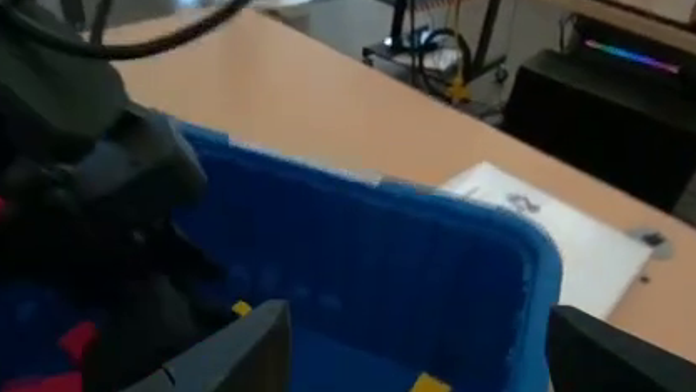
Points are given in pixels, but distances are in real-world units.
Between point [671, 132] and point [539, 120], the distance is 382 millimetres.
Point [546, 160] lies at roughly 968 millimetres from the camera.
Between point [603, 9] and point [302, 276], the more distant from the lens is point [603, 9].
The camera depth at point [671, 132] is 1498 millimetres.
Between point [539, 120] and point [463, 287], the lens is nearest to point [463, 287].
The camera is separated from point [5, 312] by 427 millimetres.
